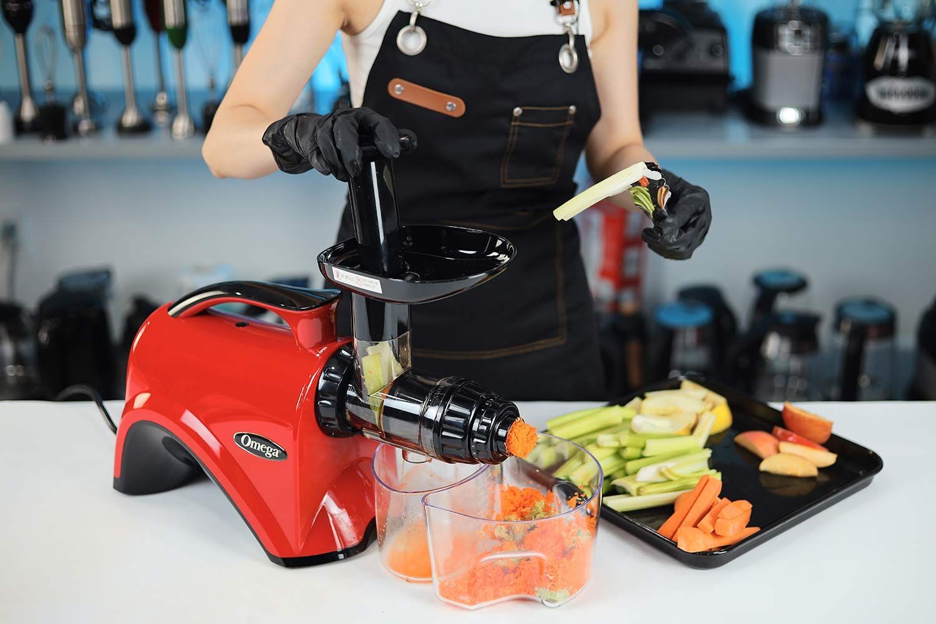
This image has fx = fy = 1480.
Is it the case that point (648, 424) is closer to the camera than point (483, 137)?
Yes.
Which has the lower depth value, the apron bib or the clear juice container located at (516, 530)?
The clear juice container.
please estimate depth for point (362, 391)
1.4 m.
I want to know how far the black serving tray is from the camera.
1.5 m.
